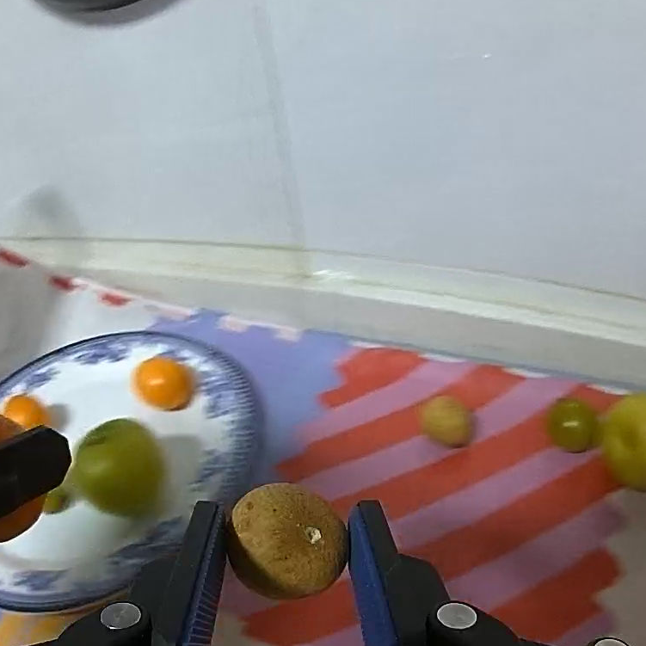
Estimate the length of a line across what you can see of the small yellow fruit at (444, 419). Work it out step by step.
Actual size ≈ 3.0 cm
Opposite edges: (421, 408), (473, 433)
Apparent size = √((473 − 421)² + (433 − 408)²) = 58 px
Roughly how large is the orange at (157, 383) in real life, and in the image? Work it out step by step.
Actual size ≈ 3.8 cm
Opposite edges: (132, 383), (193, 383)
Apparent size = 193 − 132 = 61 px
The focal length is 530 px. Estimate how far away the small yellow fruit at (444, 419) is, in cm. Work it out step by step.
Depth = focal length × actual size ÷ apparent size = 530 × 3.0 ÷ 58 = 27.4 cm
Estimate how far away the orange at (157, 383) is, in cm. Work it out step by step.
Depth = focal length × actual size ÷ apparent size = 530 × 3.8 ÷ 61 = 33.0 cm
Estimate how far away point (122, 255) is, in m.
0.403
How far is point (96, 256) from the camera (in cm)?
41.5
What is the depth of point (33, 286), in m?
0.375
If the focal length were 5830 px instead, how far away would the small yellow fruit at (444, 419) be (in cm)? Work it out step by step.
Depth = focal length × actual size ÷ apparent size = 5830 × 3.0 ÷ 58 = 301.6 cm
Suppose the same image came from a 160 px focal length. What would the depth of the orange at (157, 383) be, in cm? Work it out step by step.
Depth = focal length × actual size ÷ apparent size = 160 × 3.8 ÷ 61 = 10.0 cm
